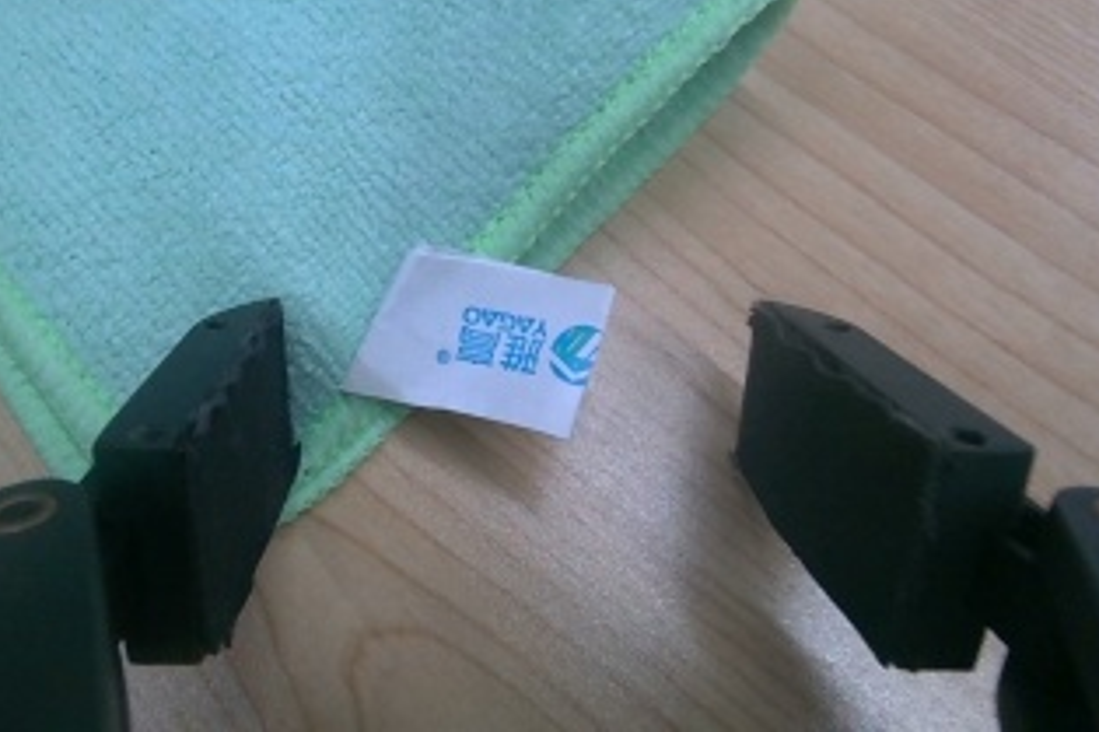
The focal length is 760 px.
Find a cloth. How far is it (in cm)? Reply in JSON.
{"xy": [197, 96], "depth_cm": 12.6}
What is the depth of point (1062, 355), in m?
0.110
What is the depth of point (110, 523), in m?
0.065
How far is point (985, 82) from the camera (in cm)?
13.0
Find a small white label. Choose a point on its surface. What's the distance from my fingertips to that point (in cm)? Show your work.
Where the fingertips would meet: pixel (510, 355), depth ~ 11.2 cm
Small white label: pixel (481, 348), depth ~ 10.4 cm
Ahead = object depth - fingertip depth = 10.4 - 11.2 = -0.8 cm
Right of the fingertips ~ -0.5 cm
Down from the fingertips ~ -0.1 cm
Straight-line distance = sqrt(ahead**2 + right**2 + down**2) = sqrt((-0.8)**2 + (-0.5)**2 + (-0.1)**2) = 0.9 cm
